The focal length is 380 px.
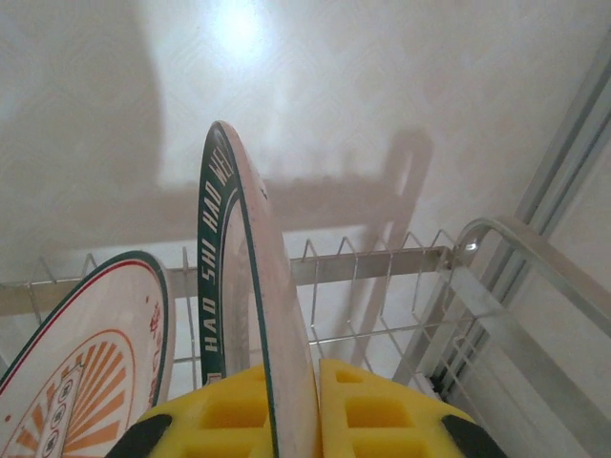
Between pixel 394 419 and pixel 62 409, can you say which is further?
pixel 62 409

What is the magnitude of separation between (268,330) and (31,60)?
256 mm

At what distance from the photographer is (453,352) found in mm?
617

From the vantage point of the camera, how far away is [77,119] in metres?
0.251

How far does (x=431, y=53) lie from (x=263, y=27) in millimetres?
139

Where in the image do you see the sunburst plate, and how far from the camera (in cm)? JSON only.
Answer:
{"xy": [86, 363], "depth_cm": 18.2}

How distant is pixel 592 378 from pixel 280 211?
15.69 inches

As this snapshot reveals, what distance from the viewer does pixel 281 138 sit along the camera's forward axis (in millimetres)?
306

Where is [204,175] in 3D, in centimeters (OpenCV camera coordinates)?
(-4.0, -2.3, 14.9)

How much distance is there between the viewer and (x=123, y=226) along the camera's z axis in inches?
12.24

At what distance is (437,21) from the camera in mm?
286

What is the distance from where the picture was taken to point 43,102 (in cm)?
23.9

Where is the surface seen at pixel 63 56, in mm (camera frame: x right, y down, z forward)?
(-148, -107, 227)

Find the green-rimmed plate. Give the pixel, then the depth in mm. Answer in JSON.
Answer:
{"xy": [239, 286], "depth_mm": 166}

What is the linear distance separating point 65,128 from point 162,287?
0.175 m

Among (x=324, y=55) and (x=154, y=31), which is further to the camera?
(x=324, y=55)

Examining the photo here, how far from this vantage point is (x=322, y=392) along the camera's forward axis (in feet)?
0.235

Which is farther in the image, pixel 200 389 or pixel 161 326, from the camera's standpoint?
pixel 161 326

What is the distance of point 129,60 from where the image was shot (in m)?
0.239
